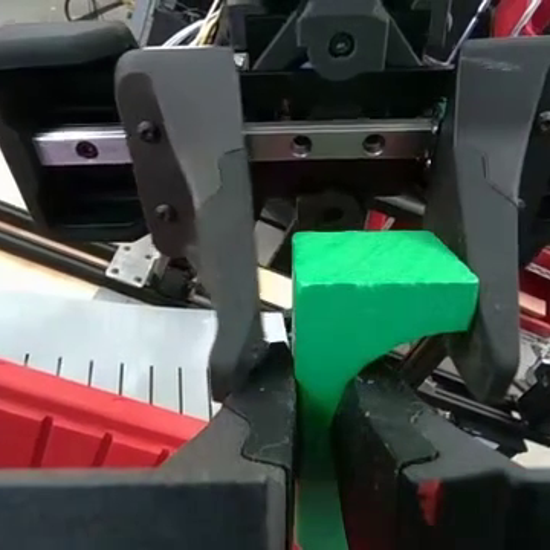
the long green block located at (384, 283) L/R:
right
